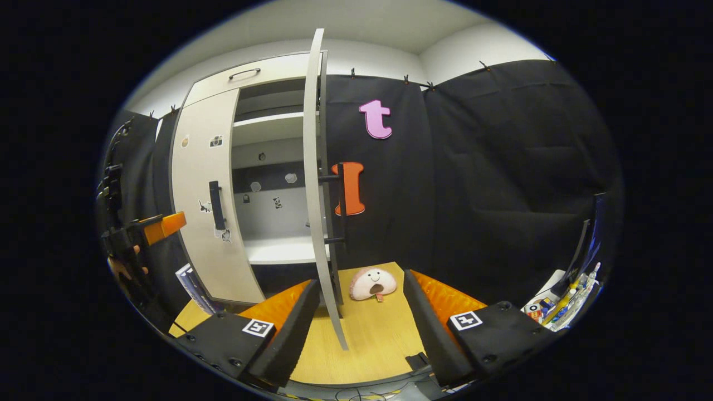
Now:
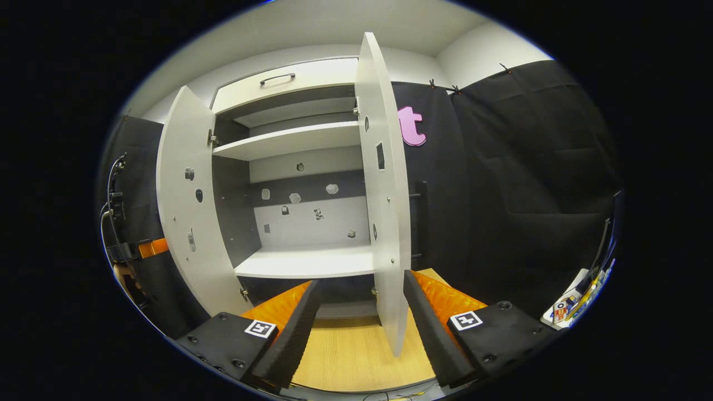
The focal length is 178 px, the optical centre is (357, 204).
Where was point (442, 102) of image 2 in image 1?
[413, 97]
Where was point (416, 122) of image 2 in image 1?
[384, 116]
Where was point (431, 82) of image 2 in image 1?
[405, 78]
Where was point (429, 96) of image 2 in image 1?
[401, 91]
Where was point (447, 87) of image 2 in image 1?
[421, 83]
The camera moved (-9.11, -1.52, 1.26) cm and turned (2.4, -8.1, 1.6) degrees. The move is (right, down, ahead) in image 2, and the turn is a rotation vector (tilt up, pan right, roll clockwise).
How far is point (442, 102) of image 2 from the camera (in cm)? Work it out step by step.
Same point in image 1: (413, 97)
Lens distortion: too large to triangulate
Depth by eye ≈ 110.3 cm
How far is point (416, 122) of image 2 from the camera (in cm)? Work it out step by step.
Same point in image 1: (384, 116)
Lens distortion: too large to triangulate
Depth by eye ≈ 108.5 cm
